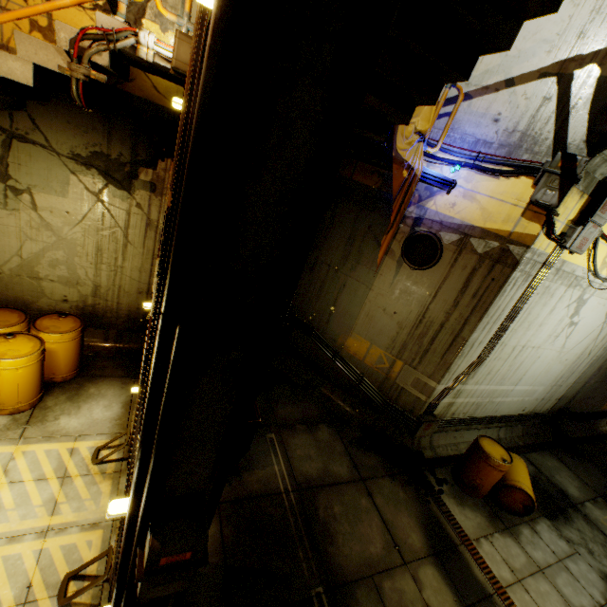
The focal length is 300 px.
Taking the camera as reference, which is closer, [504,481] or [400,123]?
[400,123]

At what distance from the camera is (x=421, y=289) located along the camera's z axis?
6637 mm

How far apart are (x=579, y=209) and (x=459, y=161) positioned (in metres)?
2.25

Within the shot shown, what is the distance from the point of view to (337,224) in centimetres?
742

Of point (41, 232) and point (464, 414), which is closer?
point (41, 232)

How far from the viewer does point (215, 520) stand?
4.81m

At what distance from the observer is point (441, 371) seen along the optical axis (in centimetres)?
672

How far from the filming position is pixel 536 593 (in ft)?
18.1

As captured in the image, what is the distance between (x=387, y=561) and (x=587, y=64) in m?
8.64

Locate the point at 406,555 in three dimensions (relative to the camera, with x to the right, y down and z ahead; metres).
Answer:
(1.81, 4.42, 5.32)

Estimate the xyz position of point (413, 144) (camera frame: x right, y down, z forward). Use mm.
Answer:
(1963, -2822, 5391)

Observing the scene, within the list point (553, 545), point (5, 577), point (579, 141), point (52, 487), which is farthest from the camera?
point (553, 545)

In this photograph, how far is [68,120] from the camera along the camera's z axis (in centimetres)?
515

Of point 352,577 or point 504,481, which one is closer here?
point 352,577

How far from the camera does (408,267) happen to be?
22.0ft

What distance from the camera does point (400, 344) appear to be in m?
7.10

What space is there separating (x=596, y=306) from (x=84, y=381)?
38.9 feet

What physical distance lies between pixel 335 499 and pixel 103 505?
12.7ft

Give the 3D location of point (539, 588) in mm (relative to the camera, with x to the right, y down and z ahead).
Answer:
(4350, 5260, 5602)

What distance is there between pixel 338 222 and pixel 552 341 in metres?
6.16

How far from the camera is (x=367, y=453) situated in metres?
7.07

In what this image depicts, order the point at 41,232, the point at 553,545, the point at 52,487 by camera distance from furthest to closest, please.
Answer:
1. the point at 553,545
2. the point at 41,232
3. the point at 52,487

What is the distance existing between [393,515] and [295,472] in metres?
2.06
